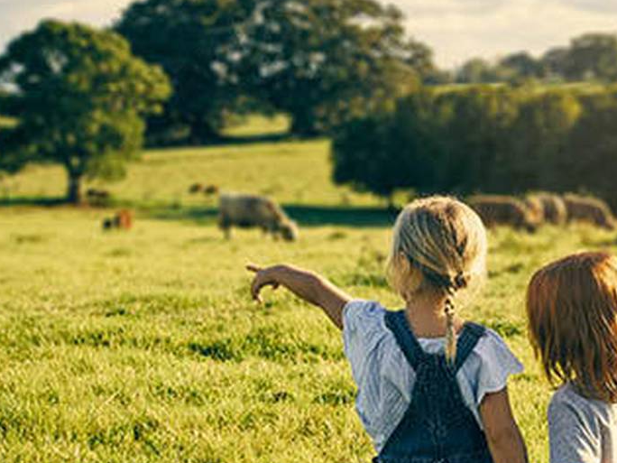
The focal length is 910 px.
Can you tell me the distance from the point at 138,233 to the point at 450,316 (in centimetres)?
3339

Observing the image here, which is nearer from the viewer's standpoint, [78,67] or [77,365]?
[77,365]

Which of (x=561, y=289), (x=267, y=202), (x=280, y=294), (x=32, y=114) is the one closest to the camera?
(x=561, y=289)

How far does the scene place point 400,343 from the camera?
3.82 meters

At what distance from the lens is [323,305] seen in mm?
4300

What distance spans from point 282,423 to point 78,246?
20068mm

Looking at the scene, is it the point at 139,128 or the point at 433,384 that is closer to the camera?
the point at 433,384

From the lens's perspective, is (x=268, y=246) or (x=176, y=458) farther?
(x=268, y=246)

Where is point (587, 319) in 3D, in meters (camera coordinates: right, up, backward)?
(1.11, -0.35, -3.67)

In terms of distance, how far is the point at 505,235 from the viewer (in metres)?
27.0

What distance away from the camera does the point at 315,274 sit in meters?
4.44

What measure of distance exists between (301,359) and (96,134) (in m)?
51.8

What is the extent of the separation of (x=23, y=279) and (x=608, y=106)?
51.9 meters

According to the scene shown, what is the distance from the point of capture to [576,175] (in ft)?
196

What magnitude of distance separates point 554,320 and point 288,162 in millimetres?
75562

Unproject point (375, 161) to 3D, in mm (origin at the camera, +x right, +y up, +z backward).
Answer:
(4698, 4934, -63787)

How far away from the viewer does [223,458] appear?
224 inches

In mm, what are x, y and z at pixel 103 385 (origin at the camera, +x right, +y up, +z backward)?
(-1626, -1223, -7128)

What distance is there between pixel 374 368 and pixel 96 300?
857 centimetres

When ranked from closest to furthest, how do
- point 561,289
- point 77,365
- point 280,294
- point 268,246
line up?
point 561,289 < point 77,365 < point 280,294 < point 268,246

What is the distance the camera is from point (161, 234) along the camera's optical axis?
35764mm

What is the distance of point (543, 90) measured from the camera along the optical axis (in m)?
65.1

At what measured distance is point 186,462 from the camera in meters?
5.65
